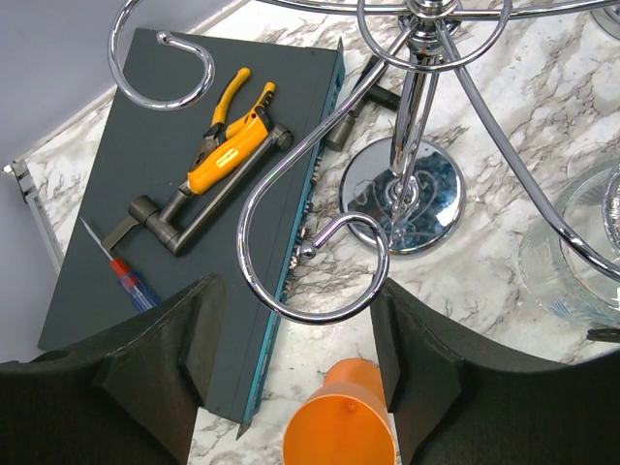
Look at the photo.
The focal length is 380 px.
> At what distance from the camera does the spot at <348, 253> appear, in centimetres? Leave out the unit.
46
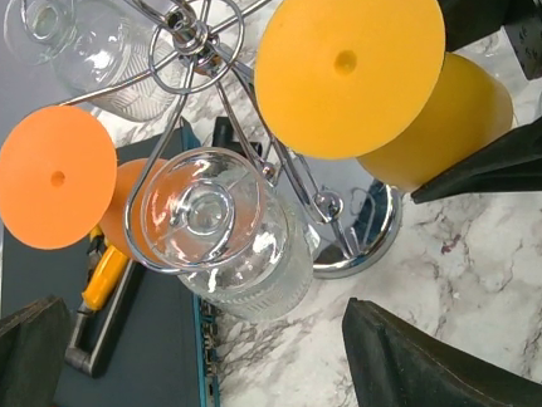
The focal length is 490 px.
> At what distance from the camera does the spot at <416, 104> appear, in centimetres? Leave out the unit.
18
